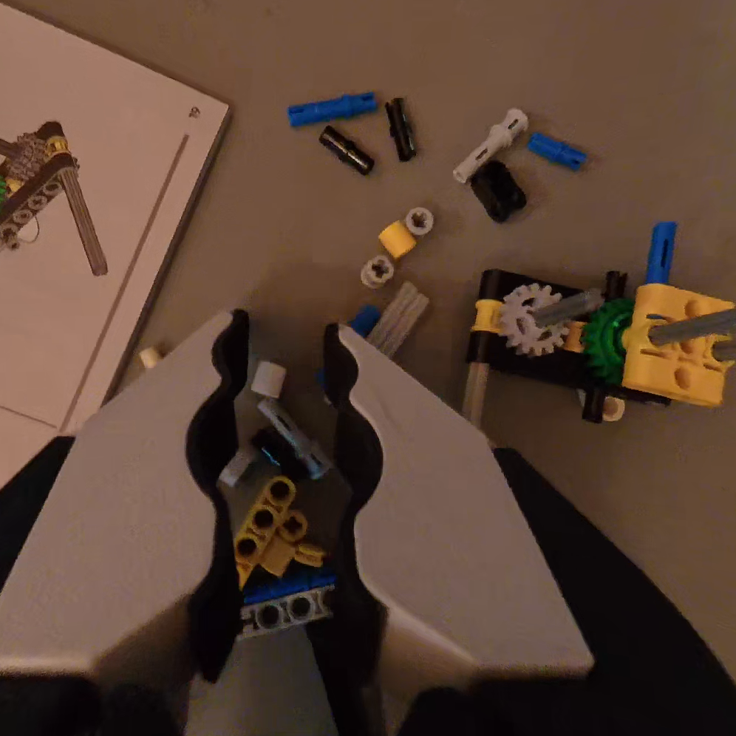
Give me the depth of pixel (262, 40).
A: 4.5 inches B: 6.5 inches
B
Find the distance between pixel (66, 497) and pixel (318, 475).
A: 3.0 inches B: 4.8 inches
A
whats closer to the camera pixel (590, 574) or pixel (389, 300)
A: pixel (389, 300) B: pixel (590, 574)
B
